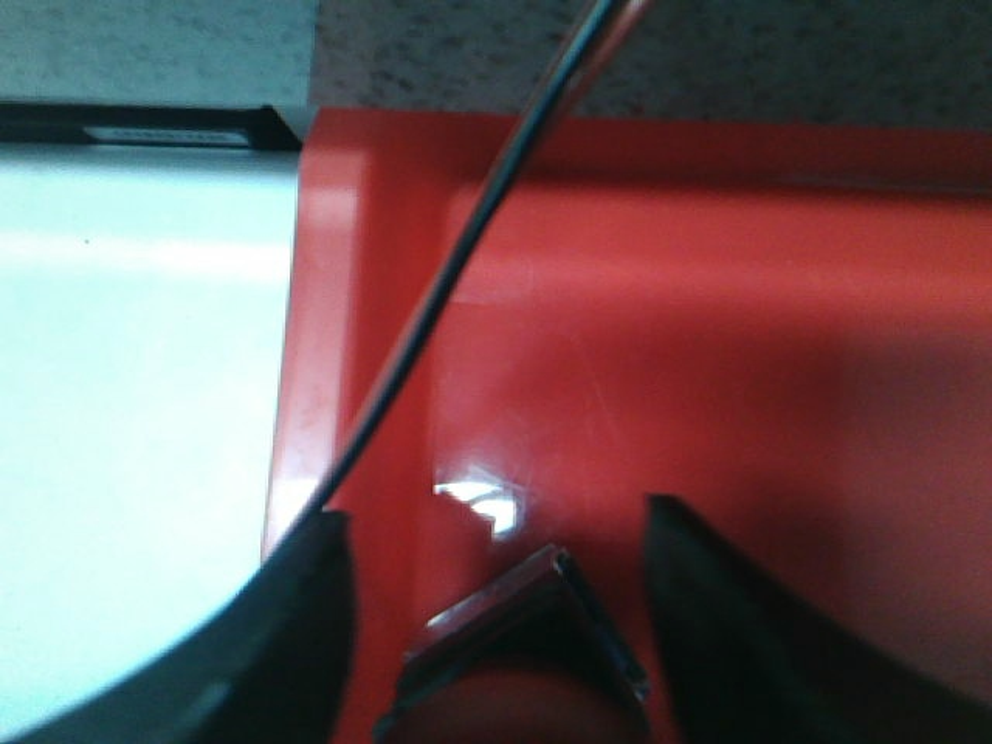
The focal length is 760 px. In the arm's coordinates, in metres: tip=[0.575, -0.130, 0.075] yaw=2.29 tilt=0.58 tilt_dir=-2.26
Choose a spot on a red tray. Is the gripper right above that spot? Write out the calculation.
Red tray: at (729, 316)
Spot straight below the gripper: (524, 550)
Error right in the picture ≈ 0.046 m
Error up in the picture ≈ 0.048 m
Picture right, in the arm's axes = (cos(yaw), sin(yaw)) = (cos(2.29), sin(2.29)) = (-0.659, 0.752)
Picture up, in the arm's axes = (-sin(yaw), cos(yaw)) = (-0.752, -0.659)
Move = error right · picture right + error up · picture up = 0.046 · (-0.659, 0.752) + 0.048 · (-0.752, -0.659) = (-0.066, 0.003) m
Target = tip + move = (0.575, -0.130) + (-0.066, 0.003) = (0.509, -0.127) m
Distance to move = √((-0.066)² + 0.003²) = 0.066 m
Lined up (within 0.02 m)? 0.066 ≥ 0.02, so no
